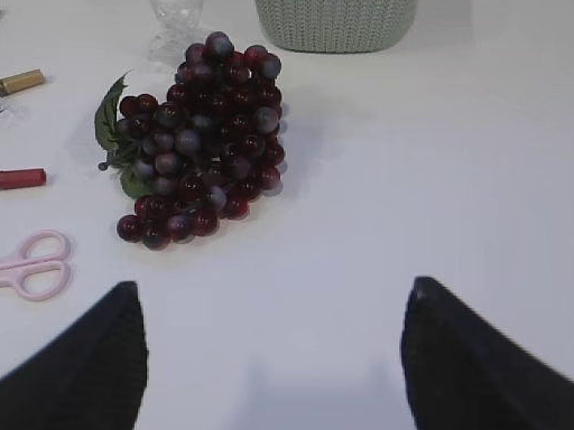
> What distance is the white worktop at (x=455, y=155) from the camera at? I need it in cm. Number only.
43.2
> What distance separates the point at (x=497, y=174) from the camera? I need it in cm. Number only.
42.0
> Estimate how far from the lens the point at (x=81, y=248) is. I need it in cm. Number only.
39.1
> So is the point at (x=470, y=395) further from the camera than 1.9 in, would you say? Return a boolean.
True
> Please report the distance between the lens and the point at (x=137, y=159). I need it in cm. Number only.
40.4
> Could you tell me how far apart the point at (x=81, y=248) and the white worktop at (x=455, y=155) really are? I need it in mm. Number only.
289
